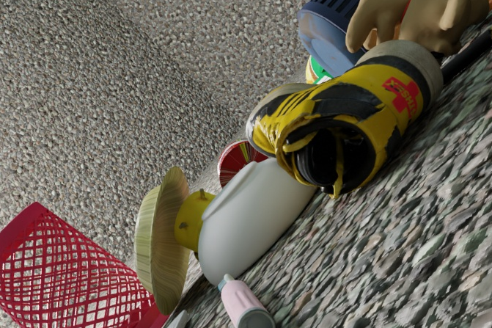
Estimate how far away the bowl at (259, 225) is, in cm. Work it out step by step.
Opposite edges: (290, 176), (201, 271)
True size ≈ 14.4 cm
Apparent size = √((290 - 201)² + (271 - 176)²) = 130 px
Focal length ≈ 670 px
Distance from the camera = focal length · true size / apparent size = 670 · 14.4 / 130 = 74.2 cm
